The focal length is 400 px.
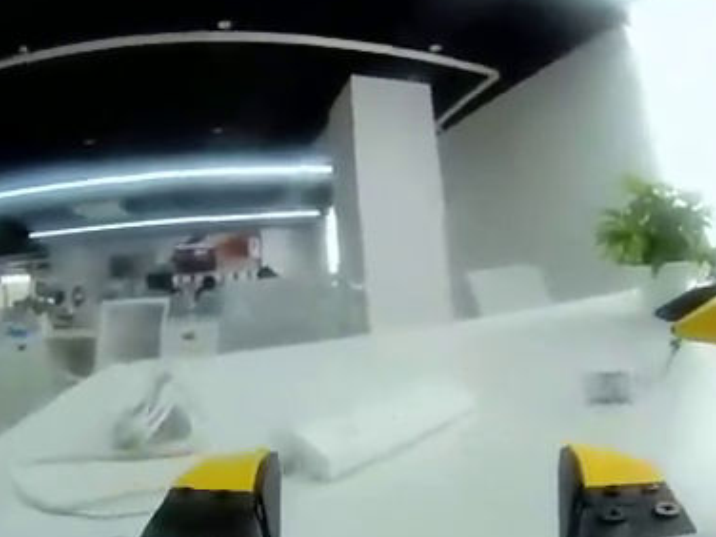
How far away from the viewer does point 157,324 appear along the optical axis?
1752mm

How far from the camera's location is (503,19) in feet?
7.492

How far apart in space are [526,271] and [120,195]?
4.549 meters

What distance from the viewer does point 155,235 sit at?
4.321m

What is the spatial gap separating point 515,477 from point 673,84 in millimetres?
2486

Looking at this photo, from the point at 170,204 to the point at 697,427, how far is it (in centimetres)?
492.7

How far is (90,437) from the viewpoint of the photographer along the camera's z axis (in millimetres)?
353

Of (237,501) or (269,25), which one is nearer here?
(237,501)

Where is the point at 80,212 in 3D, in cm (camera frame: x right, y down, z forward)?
(-344.5, -67.3, 405.1)

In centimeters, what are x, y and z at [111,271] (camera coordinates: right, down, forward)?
(-294.1, 3.3, 411.5)

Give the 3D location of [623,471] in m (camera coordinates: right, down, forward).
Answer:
(0.070, 0.056, 0.081)

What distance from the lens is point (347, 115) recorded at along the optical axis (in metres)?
3.036

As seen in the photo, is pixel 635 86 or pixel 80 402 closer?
pixel 80 402

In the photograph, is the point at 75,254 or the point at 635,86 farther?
the point at 75,254

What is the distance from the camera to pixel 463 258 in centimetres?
380.7

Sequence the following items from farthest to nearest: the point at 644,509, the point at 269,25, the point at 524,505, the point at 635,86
the point at 269,25, the point at 635,86, the point at 524,505, the point at 644,509

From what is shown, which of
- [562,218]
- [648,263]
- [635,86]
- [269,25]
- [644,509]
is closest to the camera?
[644,509]

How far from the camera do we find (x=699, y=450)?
0.622 feet

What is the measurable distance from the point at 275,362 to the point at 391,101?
2.709 metres

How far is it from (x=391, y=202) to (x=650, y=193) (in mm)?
2219

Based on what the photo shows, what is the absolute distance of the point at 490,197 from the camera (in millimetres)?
3367

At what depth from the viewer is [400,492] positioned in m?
0.250

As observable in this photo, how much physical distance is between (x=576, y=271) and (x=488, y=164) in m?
1.327
